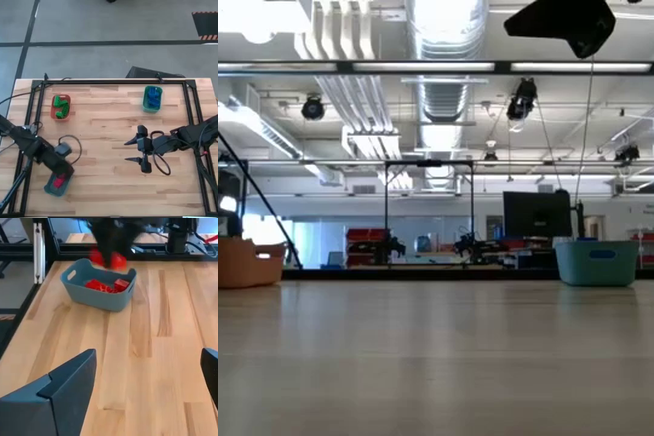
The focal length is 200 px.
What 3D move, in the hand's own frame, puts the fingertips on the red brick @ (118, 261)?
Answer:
Left: 4.1 centimeters, up: 4.0 centimeters, forward: 26.5 centimeters
